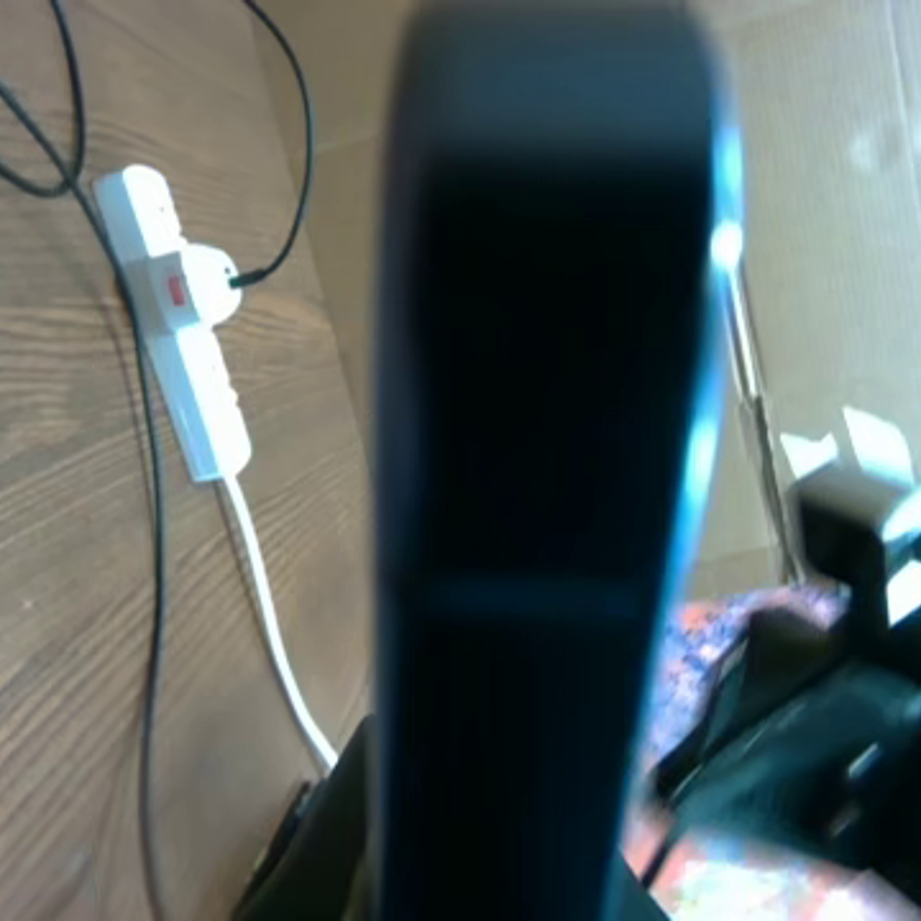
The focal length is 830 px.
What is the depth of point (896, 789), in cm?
26.3
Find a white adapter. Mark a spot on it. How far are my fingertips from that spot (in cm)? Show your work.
Where the fingertips would meet: pixel (413, 756), depth ≈ 9.5 cm
White adapter: pixel (177, 272), depth ≈ 50.6 cm
Forward = object depth − fingertip depth = 50.6 − 9.5 = 41.1 cm
Right of the fingertips ≈ -14.8 cm
Down from the fingertips ≈ -14.9 cm
Straight-line distance = √(forward² + right² + down²) = √(41.1² + (-14.8)² + (-14.9)²) = 46.2 cm
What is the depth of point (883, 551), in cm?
25.6
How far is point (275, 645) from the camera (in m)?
0.616
